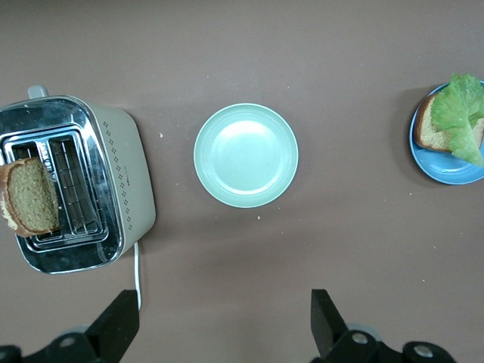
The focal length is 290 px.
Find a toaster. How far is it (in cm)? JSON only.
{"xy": [86, 143], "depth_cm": 39.7}
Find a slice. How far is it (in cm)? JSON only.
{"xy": [27, 193], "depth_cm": 38.9}
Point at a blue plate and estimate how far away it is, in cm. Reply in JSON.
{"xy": [442, 166], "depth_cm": 57.5}
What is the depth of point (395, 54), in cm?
55.6
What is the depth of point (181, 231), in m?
0.605
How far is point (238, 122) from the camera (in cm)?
56.3
